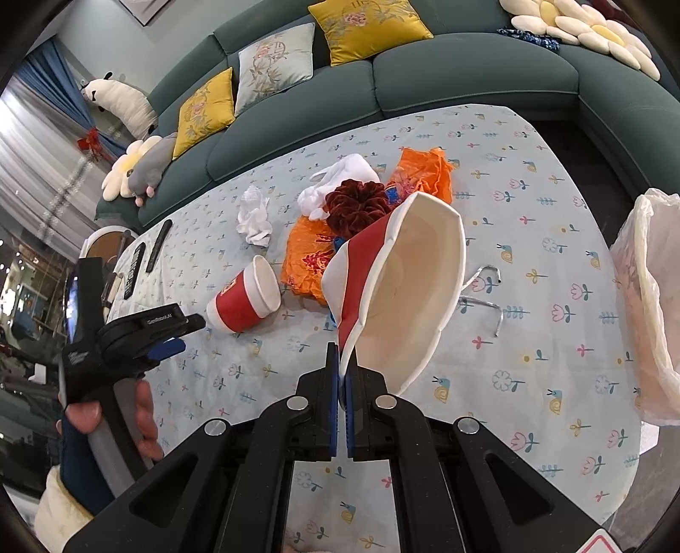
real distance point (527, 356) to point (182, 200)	128 cm
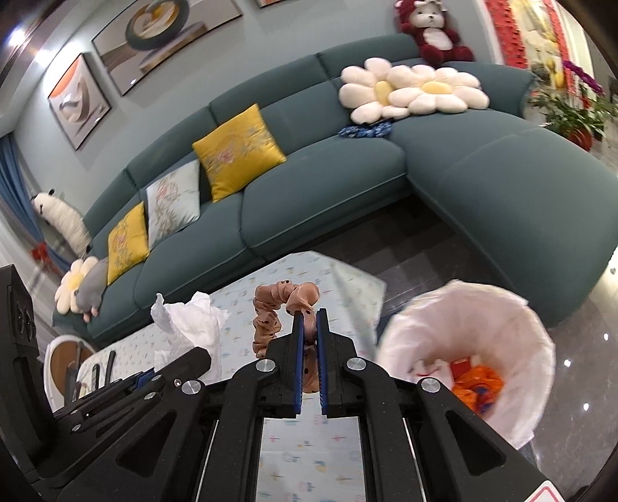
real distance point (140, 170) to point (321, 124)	119 cm
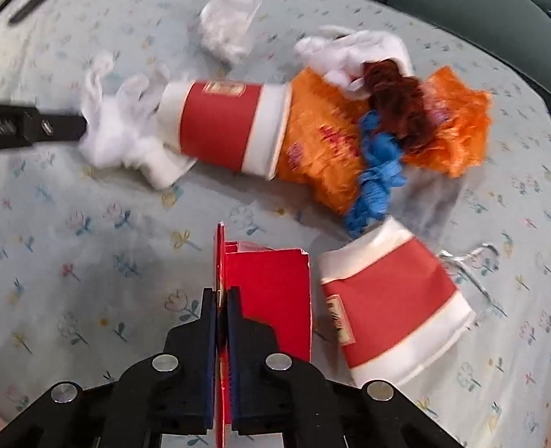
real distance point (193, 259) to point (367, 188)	12 cm
